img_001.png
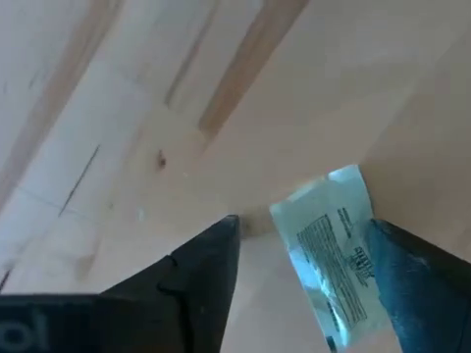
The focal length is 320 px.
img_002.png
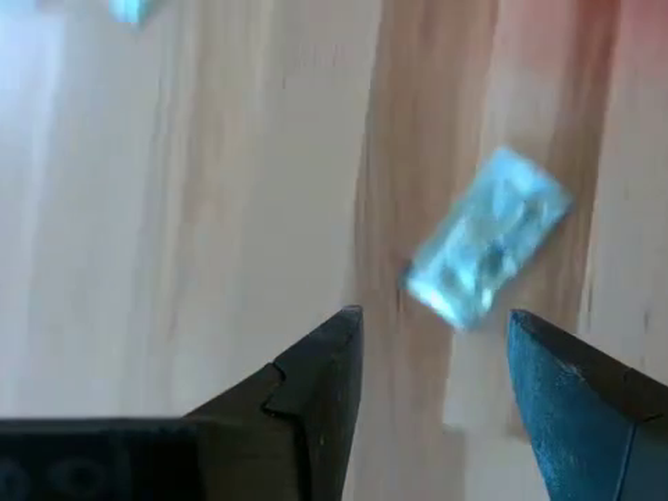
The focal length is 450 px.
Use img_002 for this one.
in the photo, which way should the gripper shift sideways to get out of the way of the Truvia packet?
left
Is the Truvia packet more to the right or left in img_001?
right
